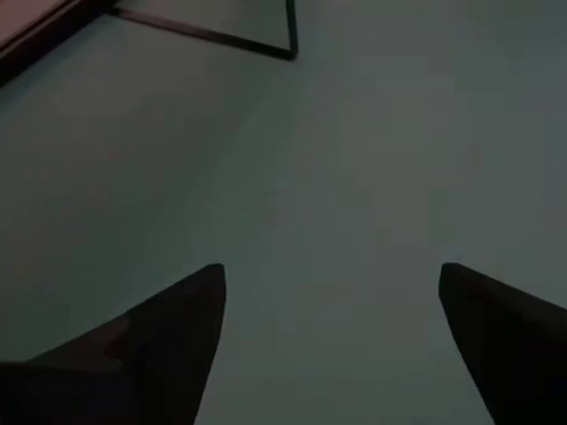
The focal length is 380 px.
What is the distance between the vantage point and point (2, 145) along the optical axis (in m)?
0.274

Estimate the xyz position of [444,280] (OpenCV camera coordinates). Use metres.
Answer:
(0.045, 0.019, 0.104)

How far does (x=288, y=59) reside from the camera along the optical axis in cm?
29.5

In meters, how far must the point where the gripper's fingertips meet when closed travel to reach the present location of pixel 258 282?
0.097

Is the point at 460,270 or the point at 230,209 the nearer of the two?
the point at 460,270

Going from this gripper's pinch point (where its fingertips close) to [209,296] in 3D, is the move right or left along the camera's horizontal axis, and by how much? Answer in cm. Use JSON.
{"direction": "left", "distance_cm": 3.3}

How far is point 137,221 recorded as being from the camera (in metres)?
0.229

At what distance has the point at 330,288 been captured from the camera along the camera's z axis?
195 millimetres

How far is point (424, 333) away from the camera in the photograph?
17.8 cm

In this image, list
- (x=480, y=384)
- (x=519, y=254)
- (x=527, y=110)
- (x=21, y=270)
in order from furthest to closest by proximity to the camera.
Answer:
(x=527, y=110)
(x=21, y=270)
(x=519, y=254)
(x=480, y=384)

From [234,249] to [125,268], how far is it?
0.198 feet

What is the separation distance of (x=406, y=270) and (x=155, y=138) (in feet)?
0.606

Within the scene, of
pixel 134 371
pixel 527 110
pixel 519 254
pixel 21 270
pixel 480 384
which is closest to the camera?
pixel 134 371

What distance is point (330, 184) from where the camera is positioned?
0.230 m

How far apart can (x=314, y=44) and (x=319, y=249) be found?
0.597 ft

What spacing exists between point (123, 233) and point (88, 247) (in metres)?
0.021

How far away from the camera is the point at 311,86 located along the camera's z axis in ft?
0.912

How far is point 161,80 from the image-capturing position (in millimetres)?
297

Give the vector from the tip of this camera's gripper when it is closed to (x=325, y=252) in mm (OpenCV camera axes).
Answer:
(8, 1, 97)

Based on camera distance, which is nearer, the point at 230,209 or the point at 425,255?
the point at 425,255

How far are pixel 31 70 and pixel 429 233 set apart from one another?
0.334 metres

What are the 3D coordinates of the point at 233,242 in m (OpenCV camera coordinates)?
(-0.028, 0.017, 0.215)

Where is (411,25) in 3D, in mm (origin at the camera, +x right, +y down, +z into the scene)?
(104, -152, 306)

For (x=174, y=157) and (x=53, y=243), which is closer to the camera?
(x=53, y=243)

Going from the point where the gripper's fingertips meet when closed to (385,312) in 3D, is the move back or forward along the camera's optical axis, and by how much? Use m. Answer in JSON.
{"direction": "forward", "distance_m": 0.076}

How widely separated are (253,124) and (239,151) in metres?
0.025

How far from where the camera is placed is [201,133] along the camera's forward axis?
0.861ft
